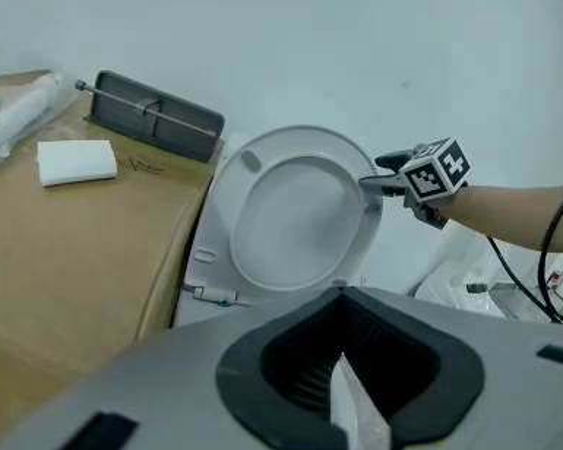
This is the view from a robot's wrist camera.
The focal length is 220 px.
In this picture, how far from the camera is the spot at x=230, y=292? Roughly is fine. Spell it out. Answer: Twenty inches.
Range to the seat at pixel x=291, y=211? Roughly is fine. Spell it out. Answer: Seventeen inches.
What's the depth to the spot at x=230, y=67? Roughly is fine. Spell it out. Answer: Eighteen inches.
